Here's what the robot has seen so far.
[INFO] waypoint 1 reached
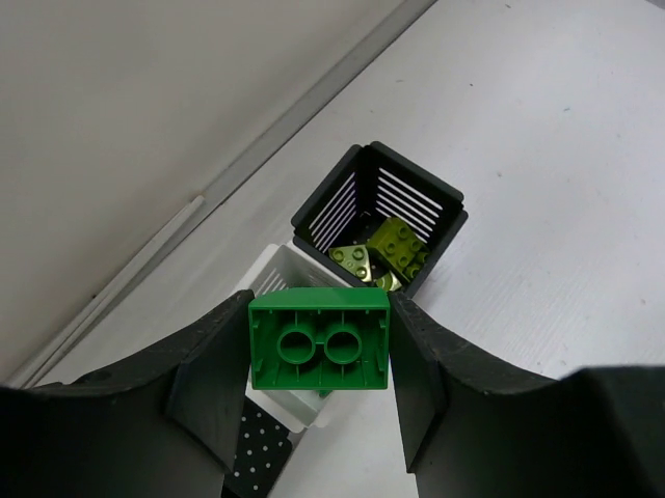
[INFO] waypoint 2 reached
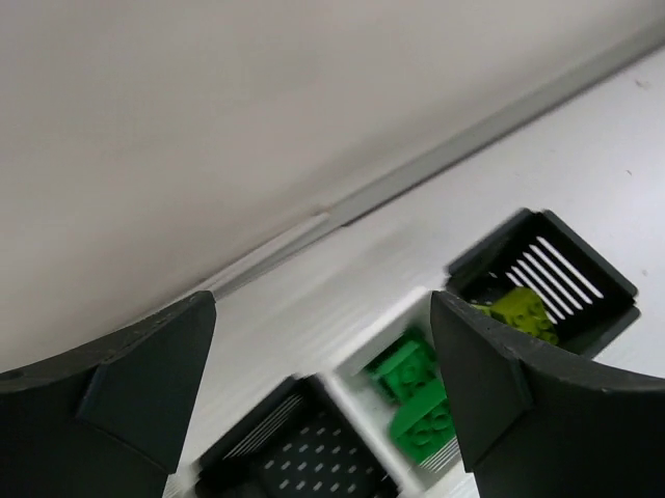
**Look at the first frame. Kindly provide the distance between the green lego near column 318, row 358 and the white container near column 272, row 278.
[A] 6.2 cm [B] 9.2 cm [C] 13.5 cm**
[C] 13.5 cm

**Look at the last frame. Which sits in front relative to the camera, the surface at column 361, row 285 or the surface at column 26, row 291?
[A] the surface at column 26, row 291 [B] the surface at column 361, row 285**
[A] the surface at column 26, row 291

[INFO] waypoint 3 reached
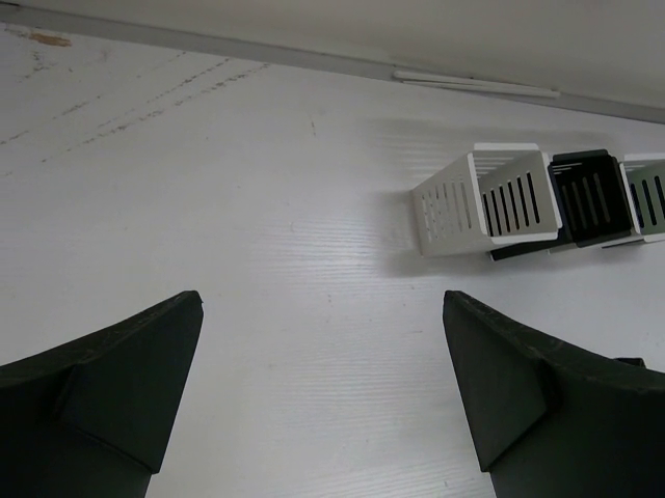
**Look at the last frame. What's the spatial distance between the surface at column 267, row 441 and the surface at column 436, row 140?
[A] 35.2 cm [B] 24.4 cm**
[A] 35.2 cm

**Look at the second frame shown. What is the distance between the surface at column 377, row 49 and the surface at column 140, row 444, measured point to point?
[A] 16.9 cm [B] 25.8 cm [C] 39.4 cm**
[B] 25.8 cm

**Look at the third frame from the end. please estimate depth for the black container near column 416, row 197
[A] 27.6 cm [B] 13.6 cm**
[A] 27.6 cm

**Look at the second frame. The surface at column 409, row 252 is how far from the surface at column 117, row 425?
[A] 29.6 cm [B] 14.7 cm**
[A] 29.6 cm

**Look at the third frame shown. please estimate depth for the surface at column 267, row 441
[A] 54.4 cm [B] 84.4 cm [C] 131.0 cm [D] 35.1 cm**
[D] 35.1 cm

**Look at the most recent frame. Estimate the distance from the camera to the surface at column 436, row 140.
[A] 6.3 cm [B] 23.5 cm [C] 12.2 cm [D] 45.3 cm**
[D] 45.3 cm

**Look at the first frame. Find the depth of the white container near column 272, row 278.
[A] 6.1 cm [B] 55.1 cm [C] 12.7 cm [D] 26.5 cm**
[D] 26.5 cm

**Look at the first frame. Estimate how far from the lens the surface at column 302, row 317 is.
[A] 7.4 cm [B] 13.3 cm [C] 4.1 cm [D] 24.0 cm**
[B] 13.3 cm

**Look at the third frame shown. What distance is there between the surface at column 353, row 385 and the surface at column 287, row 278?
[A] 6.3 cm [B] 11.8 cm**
[B] 11.8 cm

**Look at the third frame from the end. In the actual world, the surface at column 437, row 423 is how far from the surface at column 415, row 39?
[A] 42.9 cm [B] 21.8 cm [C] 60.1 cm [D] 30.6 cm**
[A] 42.9 cm

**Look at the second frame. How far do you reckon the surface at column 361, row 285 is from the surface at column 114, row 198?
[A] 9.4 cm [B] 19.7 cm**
[B] 19.7 cm

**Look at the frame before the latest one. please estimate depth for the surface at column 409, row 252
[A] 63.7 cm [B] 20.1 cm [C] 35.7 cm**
[C] 35.7 cm

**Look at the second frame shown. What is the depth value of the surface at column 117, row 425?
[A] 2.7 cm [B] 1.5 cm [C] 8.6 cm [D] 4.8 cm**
[C] 8.6 cm

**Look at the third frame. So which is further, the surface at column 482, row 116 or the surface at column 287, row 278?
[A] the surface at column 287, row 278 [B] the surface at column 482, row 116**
[B] the surface at column 482, row 116

